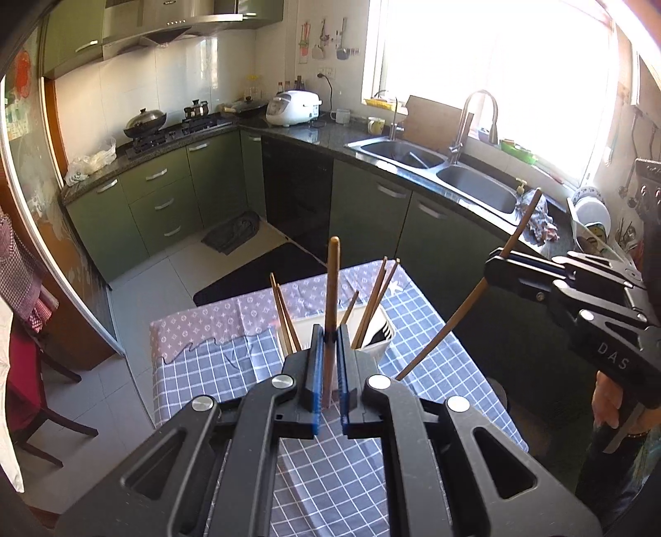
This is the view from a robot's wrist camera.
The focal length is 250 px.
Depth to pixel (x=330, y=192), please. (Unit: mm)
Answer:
approximately 1187 millimetres
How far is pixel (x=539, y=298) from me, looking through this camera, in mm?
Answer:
approximately 102 millimetres
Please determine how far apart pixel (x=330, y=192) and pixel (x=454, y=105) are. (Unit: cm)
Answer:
approximately 86.7 centimetres
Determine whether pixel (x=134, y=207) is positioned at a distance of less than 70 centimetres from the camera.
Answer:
no
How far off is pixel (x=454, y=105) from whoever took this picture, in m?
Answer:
approximately 1.045 metres
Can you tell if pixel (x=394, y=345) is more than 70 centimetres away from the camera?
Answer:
no
